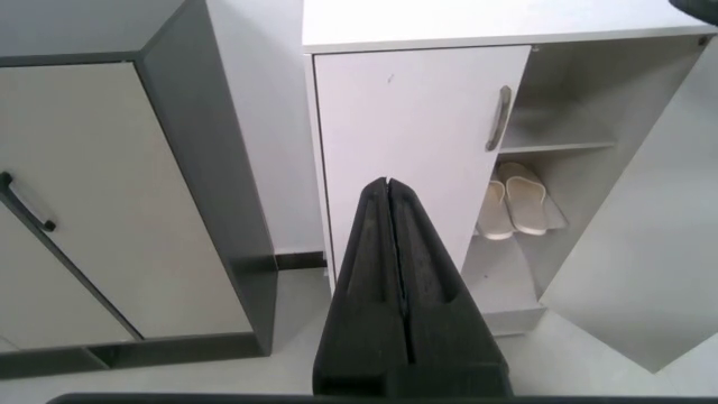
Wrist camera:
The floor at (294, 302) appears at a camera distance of 109.9 centimeters.
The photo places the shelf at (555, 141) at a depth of 64.0 centimeters.
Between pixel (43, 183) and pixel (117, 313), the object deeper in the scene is pixel (117, 313).
